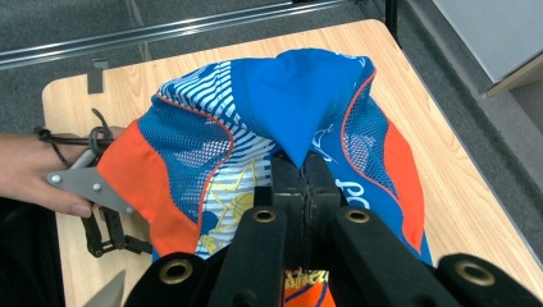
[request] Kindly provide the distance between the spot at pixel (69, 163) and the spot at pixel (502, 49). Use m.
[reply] Approx. 1.539 m
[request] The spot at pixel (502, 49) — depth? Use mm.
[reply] Approx. 1163 mm
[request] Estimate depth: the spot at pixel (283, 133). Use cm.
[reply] Approx. 10.3 cm
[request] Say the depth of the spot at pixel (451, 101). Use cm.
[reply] Approx. 126.3 cm
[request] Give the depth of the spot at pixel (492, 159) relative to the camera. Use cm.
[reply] Approx. 117.4 cm
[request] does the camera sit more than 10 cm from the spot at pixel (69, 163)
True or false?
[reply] True
